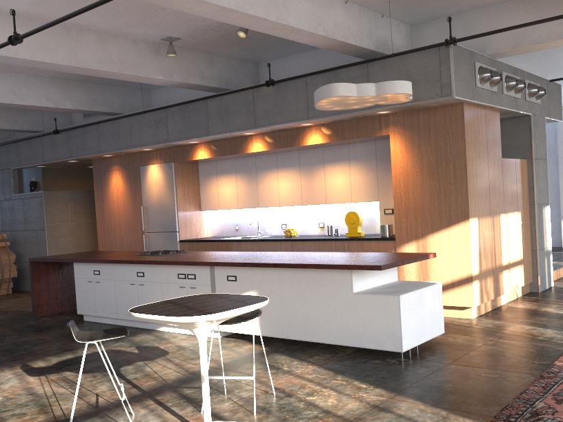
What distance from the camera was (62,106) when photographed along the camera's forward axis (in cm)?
1086

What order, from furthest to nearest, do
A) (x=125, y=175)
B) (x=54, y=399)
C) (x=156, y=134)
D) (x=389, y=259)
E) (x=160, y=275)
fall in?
(x=125, y=175) > (x=156, y=134) > (x=160, y=275) > (x=389, y=259) > (x=54, y=399)

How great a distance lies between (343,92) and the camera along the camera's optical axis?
616cm

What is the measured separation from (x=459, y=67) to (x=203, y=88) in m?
4.21

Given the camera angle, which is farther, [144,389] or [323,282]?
[323,282]

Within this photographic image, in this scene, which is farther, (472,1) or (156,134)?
(156,134)

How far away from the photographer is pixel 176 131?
1024 cm

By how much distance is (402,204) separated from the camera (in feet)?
26.4

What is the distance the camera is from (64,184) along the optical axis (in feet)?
45.0

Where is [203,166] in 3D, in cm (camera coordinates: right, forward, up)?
(-142, 1139, 82)

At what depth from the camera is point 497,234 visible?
26.7 ft

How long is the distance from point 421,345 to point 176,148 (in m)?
6.25

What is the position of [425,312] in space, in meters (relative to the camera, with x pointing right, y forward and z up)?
(1.47, 6.13, -1.03)

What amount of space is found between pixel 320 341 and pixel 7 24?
5053 millimetres

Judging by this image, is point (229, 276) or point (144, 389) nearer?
point (144, 389)

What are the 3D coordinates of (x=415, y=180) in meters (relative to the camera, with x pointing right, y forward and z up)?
(1.75, 7.92, 0.40)

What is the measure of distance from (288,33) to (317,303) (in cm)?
297

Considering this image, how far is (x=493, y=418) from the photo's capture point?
4.19 meters

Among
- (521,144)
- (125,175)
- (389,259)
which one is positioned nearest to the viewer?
(389,259)

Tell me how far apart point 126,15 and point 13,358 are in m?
4.25

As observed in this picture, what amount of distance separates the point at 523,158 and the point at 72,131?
27.6 ft

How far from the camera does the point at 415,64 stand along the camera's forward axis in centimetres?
730

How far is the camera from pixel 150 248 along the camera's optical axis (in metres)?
11.6
